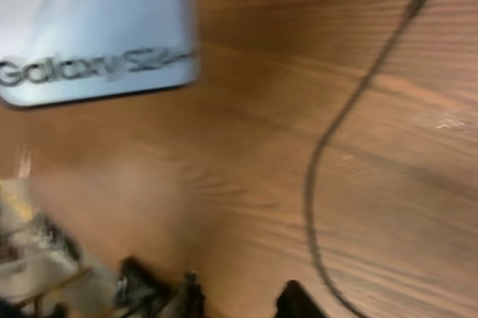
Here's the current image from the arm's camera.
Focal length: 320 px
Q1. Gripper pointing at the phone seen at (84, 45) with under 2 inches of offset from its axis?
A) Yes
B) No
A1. B

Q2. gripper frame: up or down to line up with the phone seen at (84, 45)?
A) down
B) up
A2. B

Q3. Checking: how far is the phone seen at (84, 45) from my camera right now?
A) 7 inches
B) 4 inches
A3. B

